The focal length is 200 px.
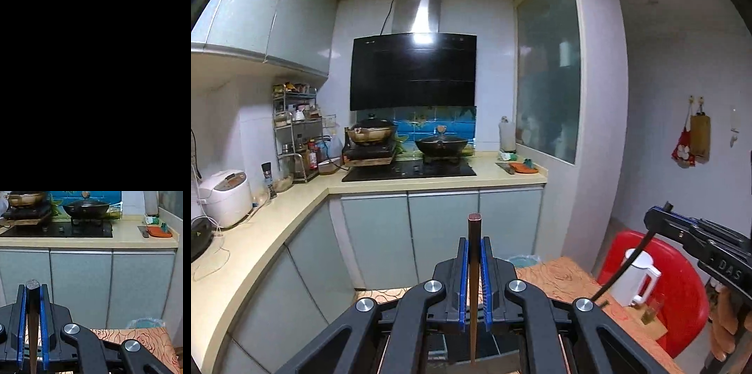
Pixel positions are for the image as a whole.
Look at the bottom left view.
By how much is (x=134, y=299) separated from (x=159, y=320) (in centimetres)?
25.0

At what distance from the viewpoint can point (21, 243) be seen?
3.579 feet

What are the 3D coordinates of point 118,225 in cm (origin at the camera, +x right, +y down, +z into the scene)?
(20.4, -39.3, 135.1)

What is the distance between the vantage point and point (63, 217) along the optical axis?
152.7 cm

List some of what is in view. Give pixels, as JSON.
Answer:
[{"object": "dark chopstick", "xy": [33, 353]}]

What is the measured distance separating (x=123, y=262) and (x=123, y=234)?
192mm

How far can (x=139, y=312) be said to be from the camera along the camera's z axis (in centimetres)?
127.4

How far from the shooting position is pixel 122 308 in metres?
1.266

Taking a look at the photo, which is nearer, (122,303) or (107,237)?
(107,237)

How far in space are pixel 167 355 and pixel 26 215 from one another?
111.1cm

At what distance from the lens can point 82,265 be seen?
1131 mm

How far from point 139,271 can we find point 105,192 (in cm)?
72.0

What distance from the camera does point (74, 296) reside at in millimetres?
1247

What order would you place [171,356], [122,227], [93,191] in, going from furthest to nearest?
[93,191] > [122,227] > [171,356]

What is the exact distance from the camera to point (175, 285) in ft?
3.562

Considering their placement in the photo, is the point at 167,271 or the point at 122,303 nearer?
the point at 167,271

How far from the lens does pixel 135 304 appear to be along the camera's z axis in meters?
1.242

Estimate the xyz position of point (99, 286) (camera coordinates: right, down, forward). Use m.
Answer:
(0.047, 0.026, 1.195)
